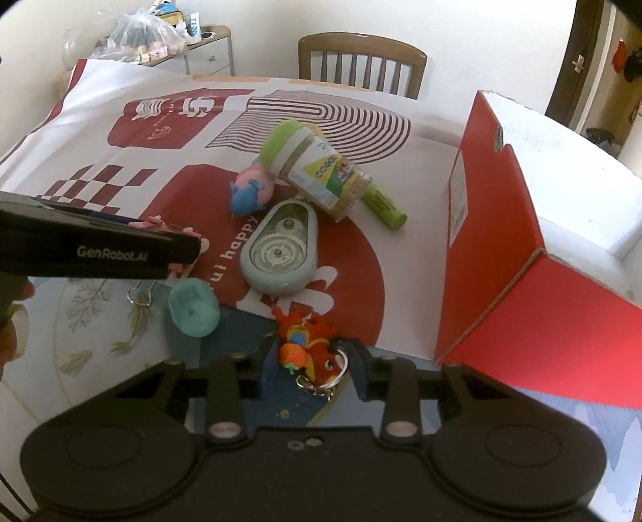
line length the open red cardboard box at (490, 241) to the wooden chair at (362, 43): 1.039 meters
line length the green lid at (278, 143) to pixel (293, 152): 0.014 meters
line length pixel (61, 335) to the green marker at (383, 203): 0.277 meters
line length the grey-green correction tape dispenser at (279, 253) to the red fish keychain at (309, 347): 0.067 meters
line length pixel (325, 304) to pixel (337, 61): 1.061 meters
